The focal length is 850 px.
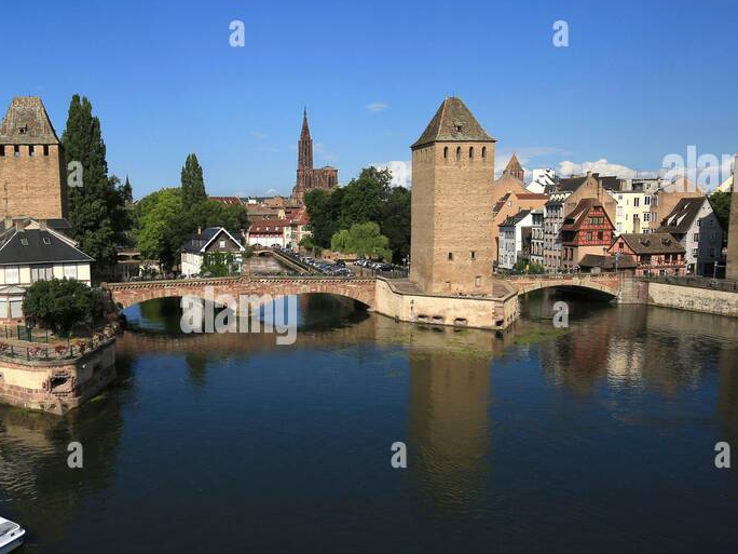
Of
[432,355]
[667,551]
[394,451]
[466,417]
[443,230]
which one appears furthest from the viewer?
[443,230]

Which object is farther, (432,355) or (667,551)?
(432,355)

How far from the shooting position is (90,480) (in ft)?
76.0

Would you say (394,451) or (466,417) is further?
(466,417)

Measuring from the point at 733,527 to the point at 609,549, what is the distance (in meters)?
3.69

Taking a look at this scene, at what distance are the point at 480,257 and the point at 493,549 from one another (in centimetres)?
3916

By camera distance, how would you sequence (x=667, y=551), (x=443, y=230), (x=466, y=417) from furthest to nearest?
(x=443, y=230)
(x=466, y=417)
(x=667, y=551)

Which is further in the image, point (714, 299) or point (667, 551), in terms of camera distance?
point (714, 299)

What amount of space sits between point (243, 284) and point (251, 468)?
33432 millimetres

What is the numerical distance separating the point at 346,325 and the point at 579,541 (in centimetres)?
3766

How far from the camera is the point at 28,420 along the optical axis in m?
29.2

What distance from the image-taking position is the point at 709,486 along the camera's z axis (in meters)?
24.8

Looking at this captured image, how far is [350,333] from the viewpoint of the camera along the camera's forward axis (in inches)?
2109

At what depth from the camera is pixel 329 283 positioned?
6072 centimetres

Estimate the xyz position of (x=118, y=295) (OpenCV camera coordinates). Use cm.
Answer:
(-1591, 109, 5235)

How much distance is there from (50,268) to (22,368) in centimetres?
814

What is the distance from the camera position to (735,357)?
46306 mm

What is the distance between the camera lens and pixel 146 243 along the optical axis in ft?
256

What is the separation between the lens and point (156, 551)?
1863cm

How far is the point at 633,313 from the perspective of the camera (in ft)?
214

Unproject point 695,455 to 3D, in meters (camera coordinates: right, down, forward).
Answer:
(10.07, 5.63, 27.85)

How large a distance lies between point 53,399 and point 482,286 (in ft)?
111

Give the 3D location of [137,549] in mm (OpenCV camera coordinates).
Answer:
(-5340, 6309, 18659)
